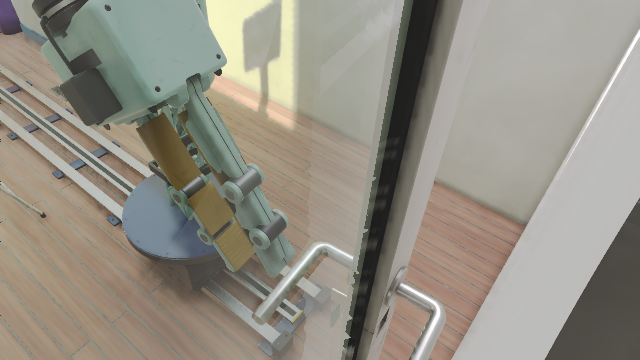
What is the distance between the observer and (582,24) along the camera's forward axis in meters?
1.389

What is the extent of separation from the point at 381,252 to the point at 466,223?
164.7 cm

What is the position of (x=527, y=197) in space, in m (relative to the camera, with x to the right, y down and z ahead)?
(0.892, 0.075, 1.847)

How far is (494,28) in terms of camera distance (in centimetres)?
156.6

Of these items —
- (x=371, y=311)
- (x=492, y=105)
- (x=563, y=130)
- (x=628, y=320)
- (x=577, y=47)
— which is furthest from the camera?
(x=492, y=105)

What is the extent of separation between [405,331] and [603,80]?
1.088 m

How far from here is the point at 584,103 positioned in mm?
1510

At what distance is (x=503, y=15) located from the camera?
152.4 cm

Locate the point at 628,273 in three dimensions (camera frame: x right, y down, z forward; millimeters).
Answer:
(236, 72, 329)

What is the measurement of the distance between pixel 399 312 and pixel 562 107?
0.956m

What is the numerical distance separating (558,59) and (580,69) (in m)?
0.078

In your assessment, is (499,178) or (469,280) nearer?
(469,280)

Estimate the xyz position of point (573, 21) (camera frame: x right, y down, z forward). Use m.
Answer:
(0.826, -0.517, 1.401)

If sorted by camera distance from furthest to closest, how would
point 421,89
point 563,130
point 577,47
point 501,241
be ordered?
1. point 501,241
2. point 563,130
3. point 577,47
4. point 421,89

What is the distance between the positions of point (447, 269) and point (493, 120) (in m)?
0.636

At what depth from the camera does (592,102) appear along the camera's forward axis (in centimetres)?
149.2

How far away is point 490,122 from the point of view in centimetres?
177.1

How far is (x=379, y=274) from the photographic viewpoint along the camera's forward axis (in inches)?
16.46

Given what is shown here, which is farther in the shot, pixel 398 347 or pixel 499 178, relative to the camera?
pixel 499 178

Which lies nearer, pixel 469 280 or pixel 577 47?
pixel 577 47

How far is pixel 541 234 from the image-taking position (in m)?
0.077

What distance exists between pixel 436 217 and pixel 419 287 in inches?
15.59

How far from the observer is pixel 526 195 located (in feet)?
6.054
